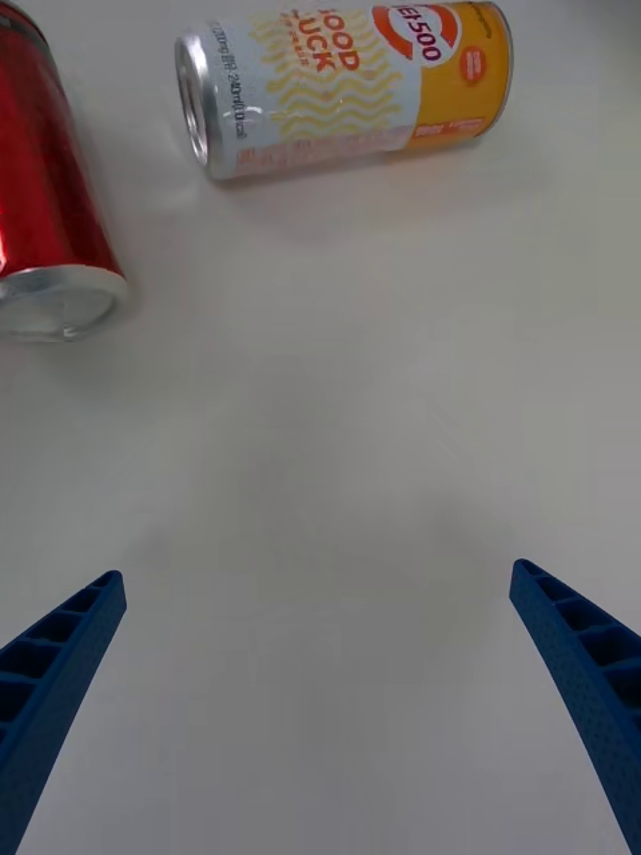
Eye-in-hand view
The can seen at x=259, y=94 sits 7.4 inches from the camera.
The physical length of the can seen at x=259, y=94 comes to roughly 5.5 inches.
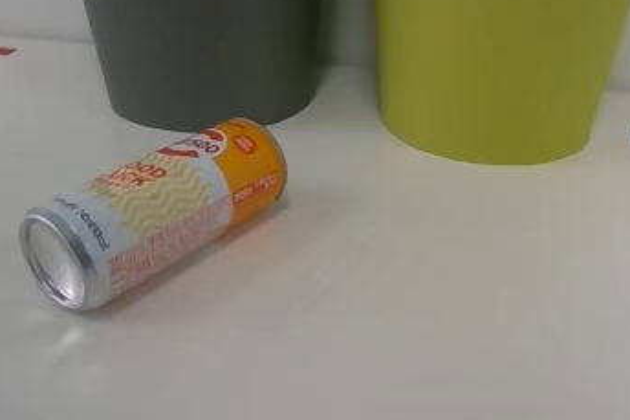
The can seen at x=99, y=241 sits 12.1 inches from the camera.
